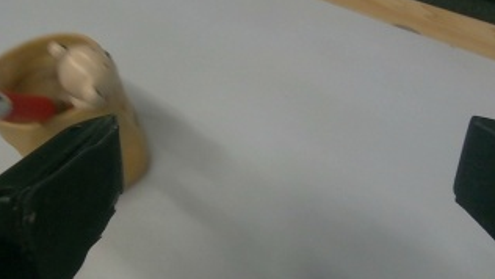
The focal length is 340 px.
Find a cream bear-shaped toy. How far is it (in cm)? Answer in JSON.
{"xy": [88, 80], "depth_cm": 15.8}
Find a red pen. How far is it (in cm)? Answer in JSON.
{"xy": [14, 107], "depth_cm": 14.4}
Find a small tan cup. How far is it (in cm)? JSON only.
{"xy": [22, 72], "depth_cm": 20.8}
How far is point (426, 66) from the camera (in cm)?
31.3
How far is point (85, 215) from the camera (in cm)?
6.9
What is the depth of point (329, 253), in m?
0.20
